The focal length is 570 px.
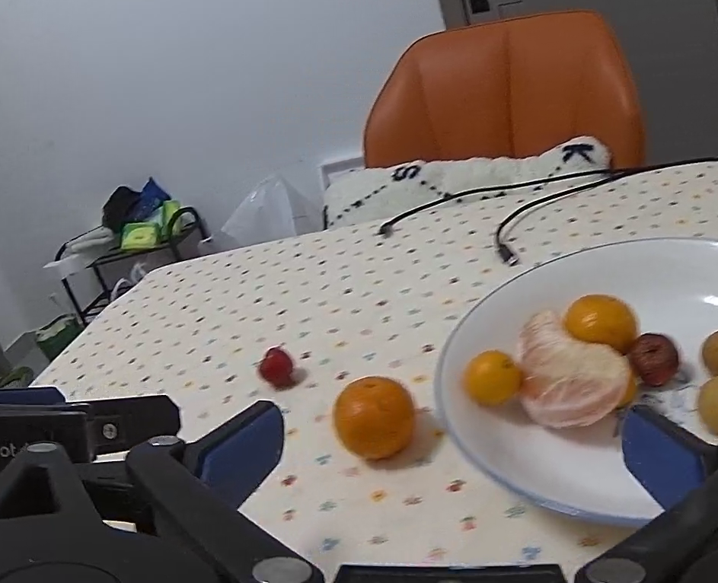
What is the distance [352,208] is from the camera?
90.4 centimetres

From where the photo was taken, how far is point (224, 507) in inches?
2.87

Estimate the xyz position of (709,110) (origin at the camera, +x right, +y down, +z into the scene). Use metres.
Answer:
(1.078, -0.570, 1.470)

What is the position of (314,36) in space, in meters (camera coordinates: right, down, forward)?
(-0.159, -0.791, 1.660)

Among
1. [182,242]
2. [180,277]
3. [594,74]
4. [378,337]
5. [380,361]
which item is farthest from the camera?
[182,242]

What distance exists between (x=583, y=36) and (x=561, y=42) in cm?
4.1

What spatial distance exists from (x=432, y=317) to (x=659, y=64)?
153.2 centimetres

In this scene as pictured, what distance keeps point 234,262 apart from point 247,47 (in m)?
1.368

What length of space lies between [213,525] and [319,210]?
1800 millimetres

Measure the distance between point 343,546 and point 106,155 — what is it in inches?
83.77

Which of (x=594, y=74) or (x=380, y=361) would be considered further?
(x=594, y=74)

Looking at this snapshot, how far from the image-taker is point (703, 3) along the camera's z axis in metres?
1.317

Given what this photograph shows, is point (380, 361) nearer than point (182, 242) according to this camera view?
Yes

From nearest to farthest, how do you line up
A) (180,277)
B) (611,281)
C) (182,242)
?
(611,281) < (180,277) < (182,242)

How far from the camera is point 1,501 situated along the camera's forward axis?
0.232 feet

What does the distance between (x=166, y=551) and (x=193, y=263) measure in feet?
1.998

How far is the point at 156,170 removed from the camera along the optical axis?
78.81 inches

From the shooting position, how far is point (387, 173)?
2.954ft

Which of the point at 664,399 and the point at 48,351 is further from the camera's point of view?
the point at 48,351

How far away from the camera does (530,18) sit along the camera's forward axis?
0.842 m

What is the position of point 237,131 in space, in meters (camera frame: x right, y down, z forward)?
(-0.424, -0.537, 1.864)

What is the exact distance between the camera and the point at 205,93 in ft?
5.970

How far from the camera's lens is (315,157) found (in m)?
1.853
